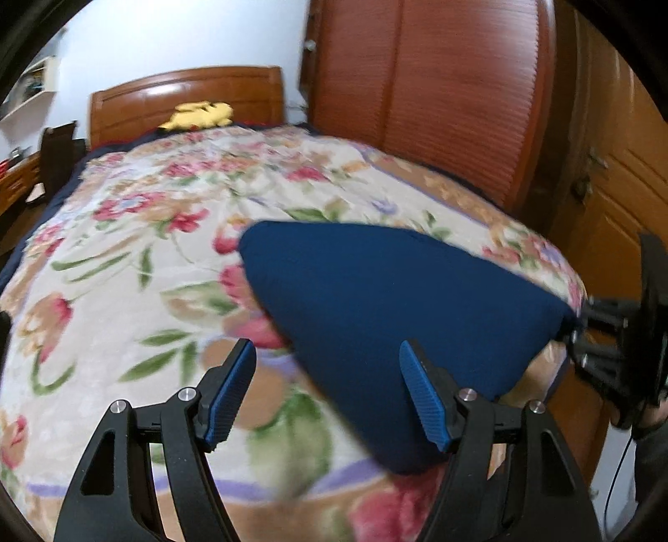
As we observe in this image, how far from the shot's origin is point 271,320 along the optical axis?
0.29 meters

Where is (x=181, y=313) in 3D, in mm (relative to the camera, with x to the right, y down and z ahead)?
(-176, 41, 276)

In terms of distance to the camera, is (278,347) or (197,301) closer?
(278,347)

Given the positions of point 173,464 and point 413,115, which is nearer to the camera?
point 173,464

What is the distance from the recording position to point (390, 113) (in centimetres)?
96.5

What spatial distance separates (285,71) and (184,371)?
215.0 centimetres

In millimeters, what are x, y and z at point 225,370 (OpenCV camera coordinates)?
(-38, 34, 87)

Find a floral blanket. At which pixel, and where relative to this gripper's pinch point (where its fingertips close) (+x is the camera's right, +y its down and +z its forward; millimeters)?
[137,249], offset (-337, -89, 238)

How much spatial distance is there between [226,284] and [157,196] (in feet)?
1.49

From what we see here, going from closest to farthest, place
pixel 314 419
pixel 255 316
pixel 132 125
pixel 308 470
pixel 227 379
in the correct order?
pixel 227 379 < pixel 308 470 < pixel 314 419 < pixel 255 316 < pixel 132 125

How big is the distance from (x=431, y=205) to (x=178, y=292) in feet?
1.91

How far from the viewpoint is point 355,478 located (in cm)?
14.9

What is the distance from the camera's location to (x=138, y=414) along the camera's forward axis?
6.1cm

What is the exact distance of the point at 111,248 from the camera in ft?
1.18

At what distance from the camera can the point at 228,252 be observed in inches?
15.18

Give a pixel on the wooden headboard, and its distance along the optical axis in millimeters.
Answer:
(188, 96), 1210 millimeters

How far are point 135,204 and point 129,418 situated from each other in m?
0.67

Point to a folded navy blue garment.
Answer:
[388, 300]

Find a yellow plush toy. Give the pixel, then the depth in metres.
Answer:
(200,114), 1.212 metres

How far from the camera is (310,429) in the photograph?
18.4 cm

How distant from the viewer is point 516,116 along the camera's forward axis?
51.6cm
